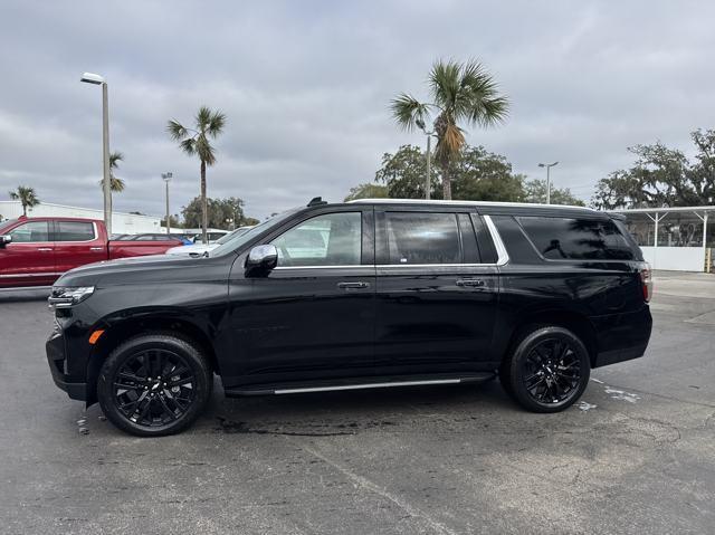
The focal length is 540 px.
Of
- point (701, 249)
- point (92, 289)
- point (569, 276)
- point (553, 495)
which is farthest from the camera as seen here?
point (701, 249)

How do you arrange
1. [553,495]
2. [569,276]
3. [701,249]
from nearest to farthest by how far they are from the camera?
[553,495]
[569,276]
[701,249]

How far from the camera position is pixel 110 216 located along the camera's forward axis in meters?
17.3

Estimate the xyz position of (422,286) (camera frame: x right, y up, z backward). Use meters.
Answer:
(0.52, -0.15, -4.25)

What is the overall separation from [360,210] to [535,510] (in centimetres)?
246

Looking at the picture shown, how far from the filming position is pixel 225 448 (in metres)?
3.80

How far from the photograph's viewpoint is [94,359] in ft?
12.8

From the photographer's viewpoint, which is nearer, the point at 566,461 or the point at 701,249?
the point at 566,461

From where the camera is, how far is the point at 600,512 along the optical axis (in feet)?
9.80

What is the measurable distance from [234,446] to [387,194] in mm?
41504

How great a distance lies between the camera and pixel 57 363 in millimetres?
3885

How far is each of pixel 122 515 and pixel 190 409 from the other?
112 cm

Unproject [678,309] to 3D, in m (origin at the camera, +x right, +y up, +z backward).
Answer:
(6.88, -0.91, -11.51)

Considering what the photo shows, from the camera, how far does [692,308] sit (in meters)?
11.7

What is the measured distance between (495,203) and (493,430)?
1.91 m

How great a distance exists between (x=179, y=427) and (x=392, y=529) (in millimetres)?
1923

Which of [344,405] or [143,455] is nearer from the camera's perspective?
[143,455]

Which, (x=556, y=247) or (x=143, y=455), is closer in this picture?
(x=143, y=455)

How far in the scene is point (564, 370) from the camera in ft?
15.3

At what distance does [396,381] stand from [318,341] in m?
0.74

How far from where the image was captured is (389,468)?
11.5 ft

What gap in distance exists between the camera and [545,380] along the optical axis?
4613mm

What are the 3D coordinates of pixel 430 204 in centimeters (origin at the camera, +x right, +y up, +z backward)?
(62, 53, -452)
